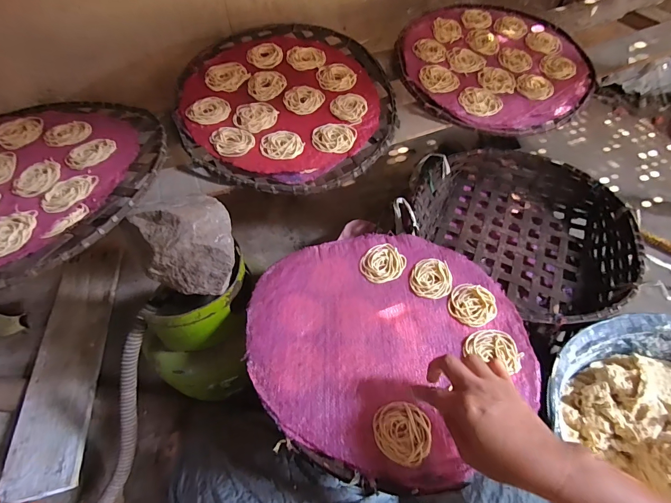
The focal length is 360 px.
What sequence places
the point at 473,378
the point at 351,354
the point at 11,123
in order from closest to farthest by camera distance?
the point at 473,378
the point at 351,354
the point at 11,123

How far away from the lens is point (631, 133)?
3.720ft

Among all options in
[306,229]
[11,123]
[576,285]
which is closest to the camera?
[11,123]

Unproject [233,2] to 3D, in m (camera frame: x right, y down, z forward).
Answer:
(-0.228, -0.558, 0.806)

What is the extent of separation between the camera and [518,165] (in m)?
0.89

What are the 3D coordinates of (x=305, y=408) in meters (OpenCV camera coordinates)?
(-0.036, 0.187, 0.428)

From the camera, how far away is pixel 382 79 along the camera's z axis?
0.70 m

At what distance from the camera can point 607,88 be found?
125.3cm

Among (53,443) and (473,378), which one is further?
(53,443)

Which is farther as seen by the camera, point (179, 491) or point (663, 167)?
point (663, 167)

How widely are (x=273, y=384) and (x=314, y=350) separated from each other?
0.07m

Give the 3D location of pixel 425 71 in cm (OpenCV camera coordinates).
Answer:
(17.4, -34.9, 69.7)

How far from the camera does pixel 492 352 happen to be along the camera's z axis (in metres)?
0.46

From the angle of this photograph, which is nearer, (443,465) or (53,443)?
(443,465)

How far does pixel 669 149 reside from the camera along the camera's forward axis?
1.08 metres

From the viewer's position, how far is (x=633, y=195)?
3.128ft

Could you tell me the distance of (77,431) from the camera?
0.66 meters

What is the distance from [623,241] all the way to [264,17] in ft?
3.07

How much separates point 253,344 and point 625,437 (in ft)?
1.93

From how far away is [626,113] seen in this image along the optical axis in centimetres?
118.5

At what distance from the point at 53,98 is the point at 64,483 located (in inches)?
31.69

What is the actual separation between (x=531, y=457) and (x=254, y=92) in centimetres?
66.0

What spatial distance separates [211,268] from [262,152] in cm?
22.2
